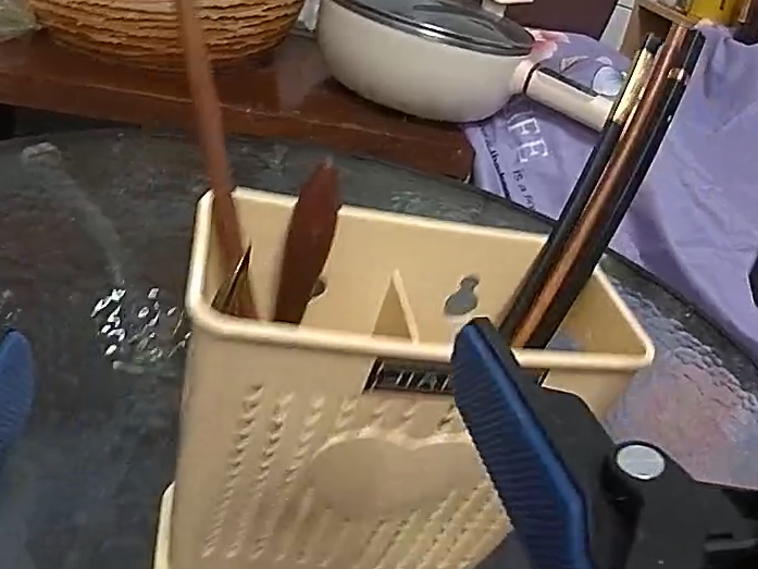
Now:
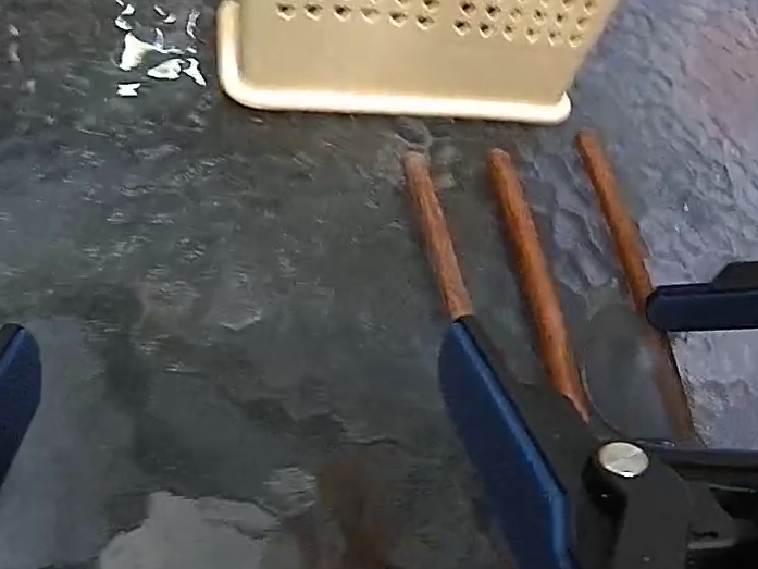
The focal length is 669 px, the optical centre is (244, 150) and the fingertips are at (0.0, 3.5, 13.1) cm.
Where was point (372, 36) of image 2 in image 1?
[279, 565]
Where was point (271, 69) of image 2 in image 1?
out of view
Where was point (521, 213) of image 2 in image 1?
out of view
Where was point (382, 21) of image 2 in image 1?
[288, 558]
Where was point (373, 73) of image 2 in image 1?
out of view
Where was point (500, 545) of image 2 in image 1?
out of view
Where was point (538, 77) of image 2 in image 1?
out of view
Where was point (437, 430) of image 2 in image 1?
out of view
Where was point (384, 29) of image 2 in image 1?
[289, 562]
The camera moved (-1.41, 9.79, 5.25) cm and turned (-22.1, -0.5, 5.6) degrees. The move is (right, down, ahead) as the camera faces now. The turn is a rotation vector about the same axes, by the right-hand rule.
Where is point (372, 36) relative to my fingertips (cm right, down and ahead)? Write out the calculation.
Same point in image 1: (279, 565)
Lens distortion: too large to triangulate
Depth ≈ 20.6 cm
Right of the camera = (x − centre x) × depth ÷ focal length = (372 − 244) × 20.6 ÷ 669 = 3.9 cm
Down from the camera = (y − centre y) × depth ÷ focal length = (36 − 150) × 20.6 ÷ 669 = -3.5 cm
From the fingertips = (right, down, depth) − fingertips = (3.9, -3.5, 20.6) − (0.0, 3.5, 13.1) = (3.9, -7.0, 7.5) cm
Between the fingers? no
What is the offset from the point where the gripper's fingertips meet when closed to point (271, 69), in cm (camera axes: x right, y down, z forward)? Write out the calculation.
Same point in image 1: out of view, so can't triangulate
Depth ≈ 21.6 cm
Right of the camera = (x − centre x) × depth ÷ focal length = (271 − 244) × 21.6 ÷ 669 = 0.9 cm
Down from the camera = (y − centre y) × depth ÷ focal length = (69 − 150) × 21.6 ÷ 669 = -2.6 cm
From the fingertips = (right, down, depth) − fingertips = (0.9, -2.6, 21.6) − (0.0, 3.5, 13.1) = (0.9, -6.1, 8.5) cm
Between the fingers? no
